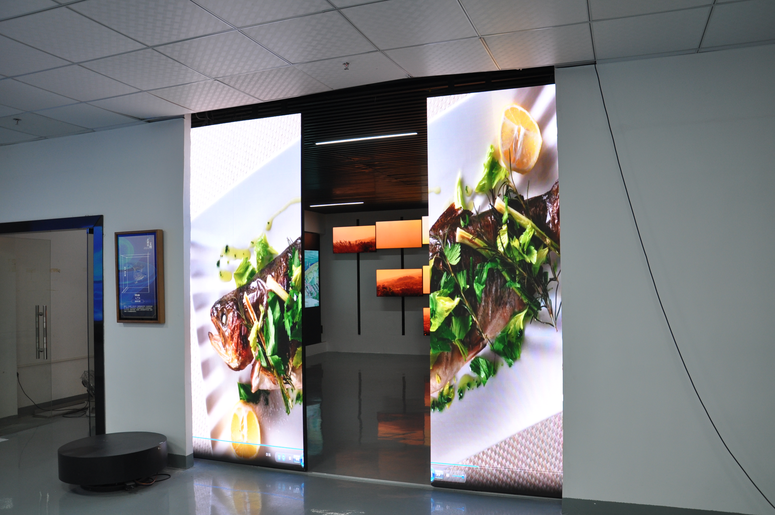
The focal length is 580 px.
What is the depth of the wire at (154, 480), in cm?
447.6
